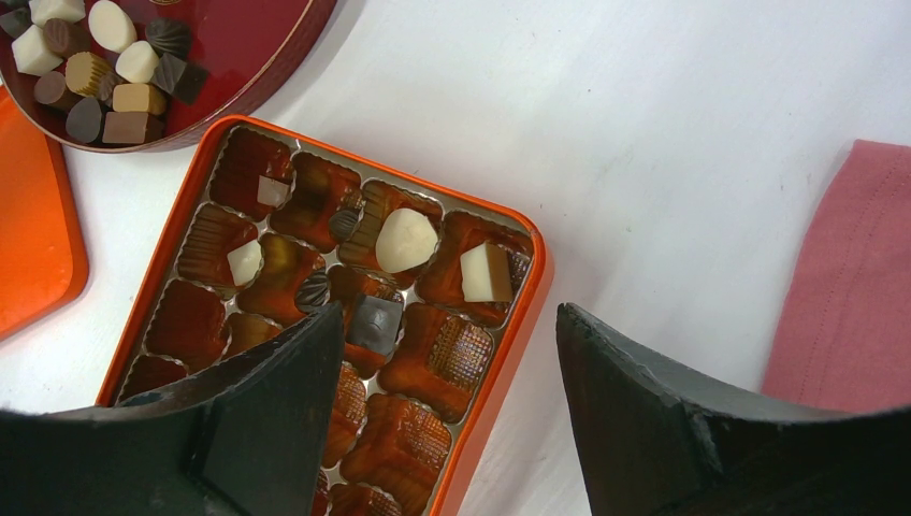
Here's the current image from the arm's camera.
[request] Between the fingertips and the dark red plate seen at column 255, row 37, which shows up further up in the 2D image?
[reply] In the 2D image, the dark red plate seen at column 255, row 37 appears further up.
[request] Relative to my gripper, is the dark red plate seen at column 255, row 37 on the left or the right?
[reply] Left, I think.
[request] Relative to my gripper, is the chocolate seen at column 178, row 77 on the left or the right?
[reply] Left, I think.
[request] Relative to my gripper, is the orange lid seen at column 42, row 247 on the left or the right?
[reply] Left, I think.
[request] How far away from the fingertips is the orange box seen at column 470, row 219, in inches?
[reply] 2.7in.
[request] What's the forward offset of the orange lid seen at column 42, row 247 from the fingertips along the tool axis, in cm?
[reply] About 13.5cm, forward only.
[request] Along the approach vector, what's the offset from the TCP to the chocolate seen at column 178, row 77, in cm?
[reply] 19.4cm forward.
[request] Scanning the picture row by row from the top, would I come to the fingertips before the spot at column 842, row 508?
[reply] Yes.
